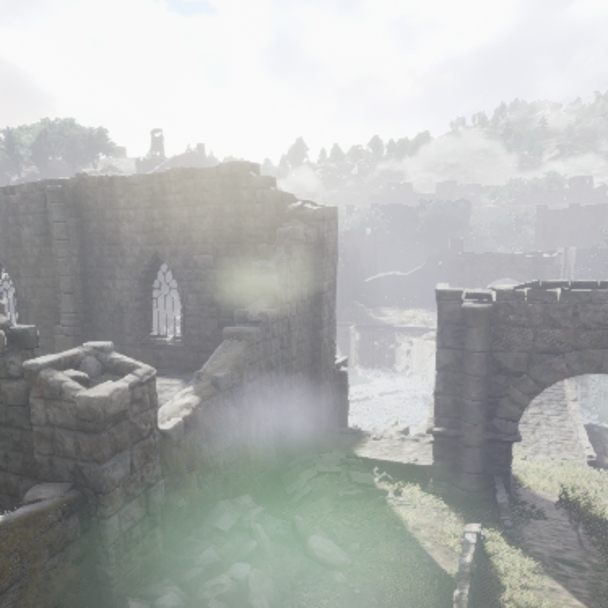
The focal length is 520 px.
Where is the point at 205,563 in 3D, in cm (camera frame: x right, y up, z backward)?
(-177, -462, -883)

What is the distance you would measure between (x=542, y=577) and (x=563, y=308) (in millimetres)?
6316

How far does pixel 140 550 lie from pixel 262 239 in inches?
421

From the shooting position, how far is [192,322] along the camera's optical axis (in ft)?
58.9

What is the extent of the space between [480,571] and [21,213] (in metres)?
19.9

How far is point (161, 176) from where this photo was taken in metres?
17.7

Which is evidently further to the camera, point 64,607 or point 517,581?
point 517,581

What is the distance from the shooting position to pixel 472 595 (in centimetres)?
836

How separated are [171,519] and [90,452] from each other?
2804 mm

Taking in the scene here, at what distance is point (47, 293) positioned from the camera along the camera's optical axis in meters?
20.4

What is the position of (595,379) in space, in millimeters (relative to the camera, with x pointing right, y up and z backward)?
(18598, -4990, -34537)

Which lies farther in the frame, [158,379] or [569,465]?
[569,465]

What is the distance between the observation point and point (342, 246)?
49.0 metres

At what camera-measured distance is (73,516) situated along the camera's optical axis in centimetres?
702

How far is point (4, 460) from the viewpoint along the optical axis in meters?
8.34

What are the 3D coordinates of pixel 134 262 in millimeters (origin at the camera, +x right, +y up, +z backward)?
(-6219, 1459, -18626)

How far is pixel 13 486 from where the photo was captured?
834 cm

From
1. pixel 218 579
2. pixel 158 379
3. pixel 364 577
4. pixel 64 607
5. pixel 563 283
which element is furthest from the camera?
pixel 158 379

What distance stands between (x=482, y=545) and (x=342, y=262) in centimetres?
3783

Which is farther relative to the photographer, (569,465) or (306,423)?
(569,465)

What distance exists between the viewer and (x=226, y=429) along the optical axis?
11266 millimetres

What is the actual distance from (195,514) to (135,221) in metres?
11.7

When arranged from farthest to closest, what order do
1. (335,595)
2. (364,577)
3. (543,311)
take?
(543,311) → (364,577) → (335,595)
